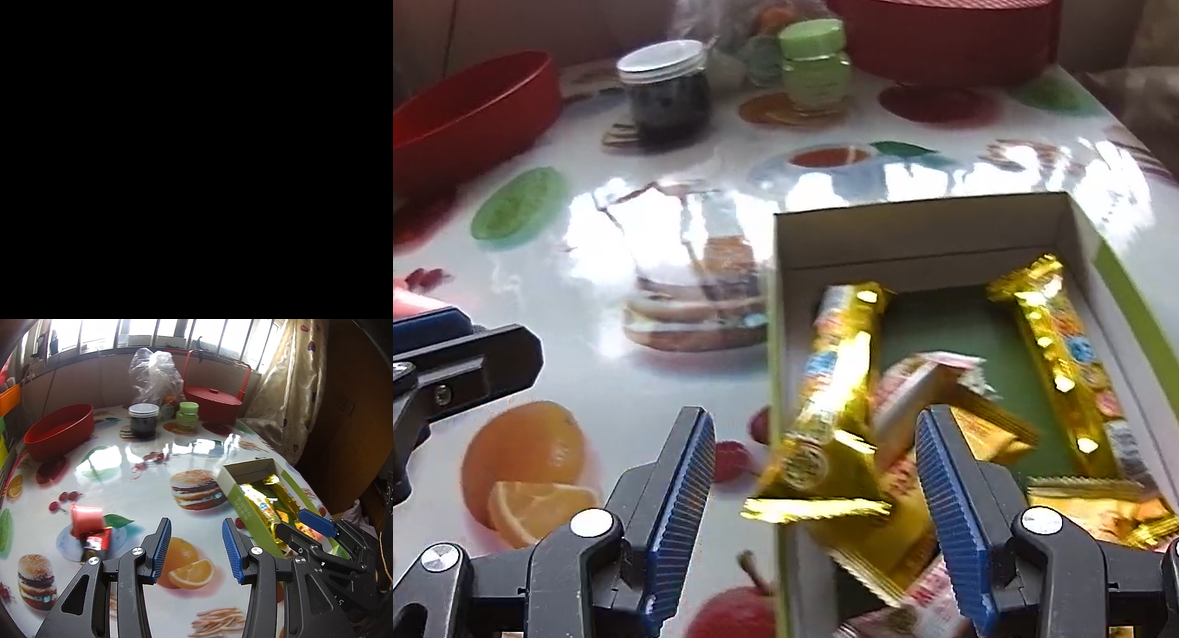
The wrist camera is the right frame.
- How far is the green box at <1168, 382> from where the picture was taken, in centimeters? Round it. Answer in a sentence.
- The green box at <1168, 382> lies at roughly 16 centimeters from the camera.
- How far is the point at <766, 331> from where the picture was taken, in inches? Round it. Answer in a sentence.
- From the viewpoint of this photo, the point at <766, 331> is 9 inches away.
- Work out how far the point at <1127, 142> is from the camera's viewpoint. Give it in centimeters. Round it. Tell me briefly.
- The point at <1127, 142> is at a depth of 32 centimeters.
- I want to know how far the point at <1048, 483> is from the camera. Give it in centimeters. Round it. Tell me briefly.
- The point at <1048, 483> sits 15 centimeters from the camera.
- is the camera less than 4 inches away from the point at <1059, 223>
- No
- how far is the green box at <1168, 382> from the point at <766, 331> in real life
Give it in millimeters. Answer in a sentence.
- Measured in 3D, the distance from the point at <766, 331> to the green box at <1168, 382> is 172 millimeters.
